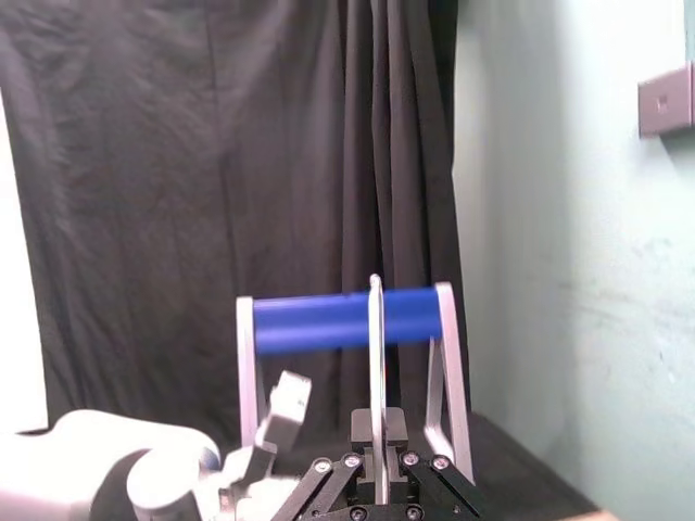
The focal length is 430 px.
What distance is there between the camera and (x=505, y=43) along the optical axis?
1081mm

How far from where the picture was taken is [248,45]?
3.979 feet

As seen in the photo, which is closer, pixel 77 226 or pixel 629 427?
pixel 629 427

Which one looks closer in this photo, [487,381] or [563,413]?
[563,413]

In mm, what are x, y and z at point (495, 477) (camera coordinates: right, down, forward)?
(205, 299, 605)

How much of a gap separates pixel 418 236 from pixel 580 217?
0.336 m

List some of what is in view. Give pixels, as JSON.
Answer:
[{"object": "rod", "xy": [377, 359]}]

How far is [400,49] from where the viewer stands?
0.931 m

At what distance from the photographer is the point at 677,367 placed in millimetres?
700

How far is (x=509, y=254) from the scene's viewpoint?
114.6 centimetres

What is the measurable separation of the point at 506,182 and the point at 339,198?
1.468 ft

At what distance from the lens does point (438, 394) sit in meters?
0.677

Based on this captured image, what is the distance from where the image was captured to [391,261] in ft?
3.407

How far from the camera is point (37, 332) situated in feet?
4.524

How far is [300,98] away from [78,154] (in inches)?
28.31

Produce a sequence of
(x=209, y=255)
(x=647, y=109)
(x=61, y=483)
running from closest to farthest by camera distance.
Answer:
(x=61, y=483) → (x=647, y=109) → (x=209, y=255)

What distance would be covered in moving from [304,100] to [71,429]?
3.362 feet

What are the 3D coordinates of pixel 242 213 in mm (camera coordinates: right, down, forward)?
(-320, -159, 1254)
